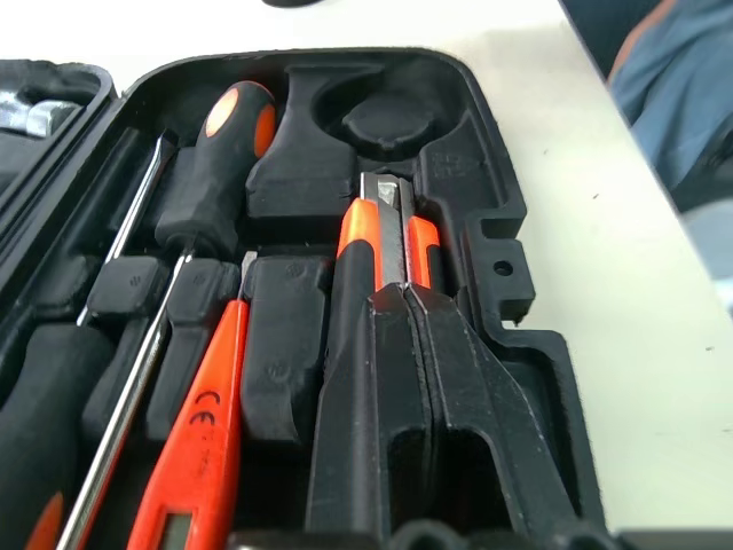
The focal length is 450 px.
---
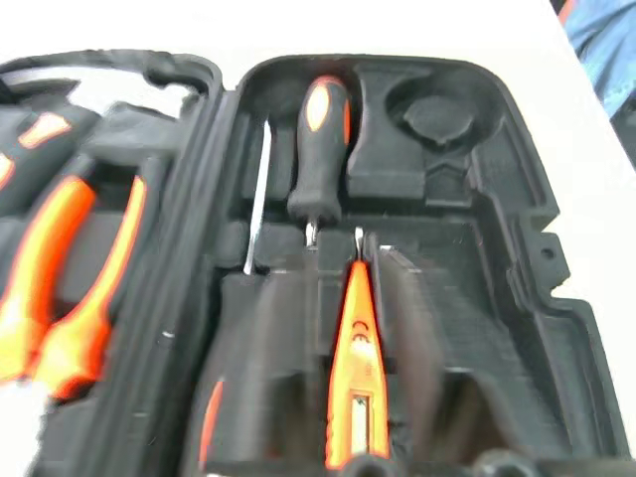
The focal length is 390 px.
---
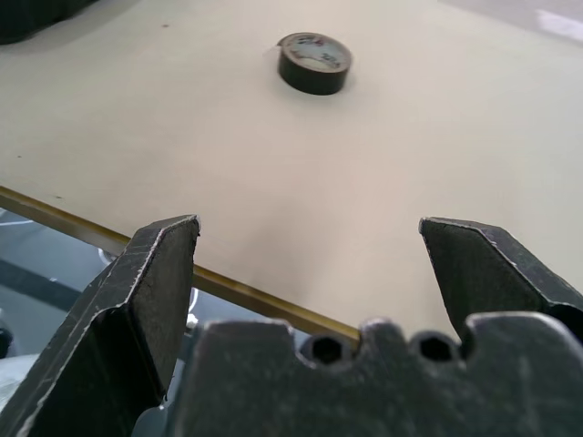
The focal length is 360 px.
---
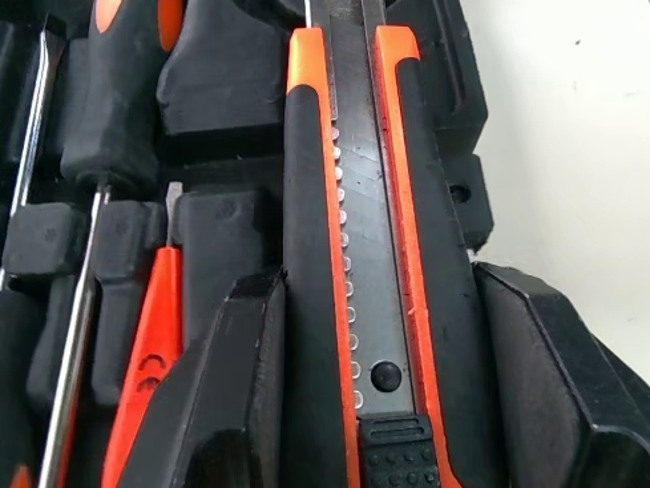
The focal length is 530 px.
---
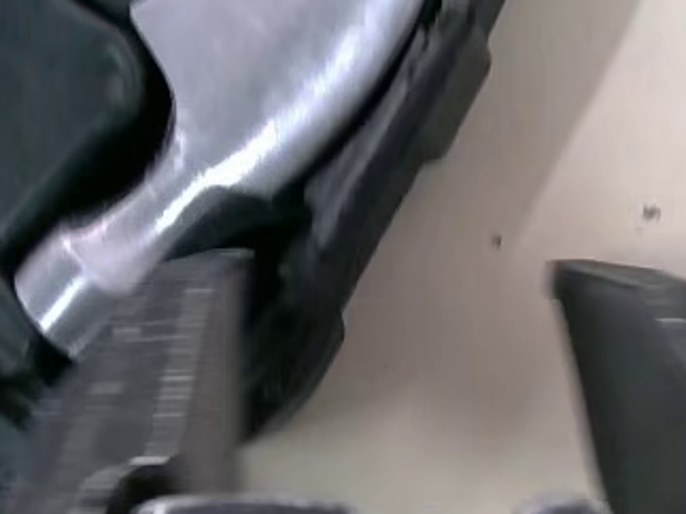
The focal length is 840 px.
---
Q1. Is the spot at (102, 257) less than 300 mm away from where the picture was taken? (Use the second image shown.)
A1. Yes

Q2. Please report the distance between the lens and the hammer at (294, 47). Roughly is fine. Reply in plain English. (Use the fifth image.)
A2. The hammer at (294, 47) sits about 104 mm away.

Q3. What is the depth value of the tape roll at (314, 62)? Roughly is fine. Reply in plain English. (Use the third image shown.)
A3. 244 mm, roughly.

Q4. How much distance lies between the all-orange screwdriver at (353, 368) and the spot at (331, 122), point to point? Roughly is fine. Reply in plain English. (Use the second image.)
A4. Estimated: 118 mm.

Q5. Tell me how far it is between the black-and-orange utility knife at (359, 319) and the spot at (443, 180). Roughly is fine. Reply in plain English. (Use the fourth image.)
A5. About 31 mm apart.

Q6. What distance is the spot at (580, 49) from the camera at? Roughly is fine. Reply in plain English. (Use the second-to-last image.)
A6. It's roughly 159 mm from the lens.

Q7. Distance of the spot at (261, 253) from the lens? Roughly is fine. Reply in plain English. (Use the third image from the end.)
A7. About 161 mm from the camera.

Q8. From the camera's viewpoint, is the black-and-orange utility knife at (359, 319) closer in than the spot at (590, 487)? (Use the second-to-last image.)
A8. No

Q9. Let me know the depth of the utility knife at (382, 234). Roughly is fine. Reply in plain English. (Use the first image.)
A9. Depth: 124 mm.

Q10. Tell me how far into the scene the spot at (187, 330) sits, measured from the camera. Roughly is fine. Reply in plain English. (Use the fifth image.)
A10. Roughly 73 mm.

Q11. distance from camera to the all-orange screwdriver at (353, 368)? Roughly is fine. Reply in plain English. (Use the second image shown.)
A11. 119 mm or so.

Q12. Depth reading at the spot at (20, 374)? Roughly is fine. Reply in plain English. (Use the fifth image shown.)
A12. It's roughly 115 mm from the lens.

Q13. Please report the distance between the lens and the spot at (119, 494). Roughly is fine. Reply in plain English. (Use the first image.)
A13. The camera is 97 mm from the spot at (119, 494).

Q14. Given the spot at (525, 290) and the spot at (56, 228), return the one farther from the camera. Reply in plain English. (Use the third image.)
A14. The spot at (56, 228), I'd say.

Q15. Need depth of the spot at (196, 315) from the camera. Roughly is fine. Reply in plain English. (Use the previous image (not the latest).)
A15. About 112 mm from the camera.

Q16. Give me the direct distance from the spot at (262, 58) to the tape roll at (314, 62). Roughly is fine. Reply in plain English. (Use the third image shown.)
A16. Around 41 mm, point to point.

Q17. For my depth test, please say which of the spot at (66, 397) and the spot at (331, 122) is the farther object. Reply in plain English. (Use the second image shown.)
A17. The spot at (331, 122).

